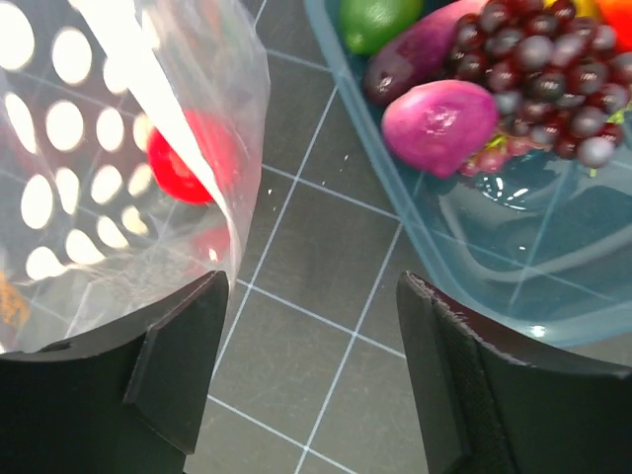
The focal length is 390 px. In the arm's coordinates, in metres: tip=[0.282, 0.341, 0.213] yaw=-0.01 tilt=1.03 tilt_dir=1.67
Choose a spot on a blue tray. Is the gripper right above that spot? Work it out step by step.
Blue tray: at (527, 242)
Where the gripper would land: (355, 289)
Error right in the image ≈ 0.145 m
Error up in the image ≈ 0.038 m
Image right, in the arm's axes = (cos(yaw), sin(yaw)) = (cos(-0.01), sin(-0.01)) = (1.000, -0.010)
Image up, in the arm's axes = (-sin(yaw), cos(yaw)) = (0.010, 1.000)
Move = error right * image right + error up * image up = 0.145 * (1.000, -0.010) + 0.038 * (0.010, 1.000) = (0.145, 0.037) m
Target = tip + move = (0.282, 0.341) + (0.145, 0.037) = (0.427, 0.378) m
Length of the move = sqrt(0.145^2 + 0.037^2) = 0.150 m
Lined up (within 0.02 m)? 0.150 >= 0.02, so no
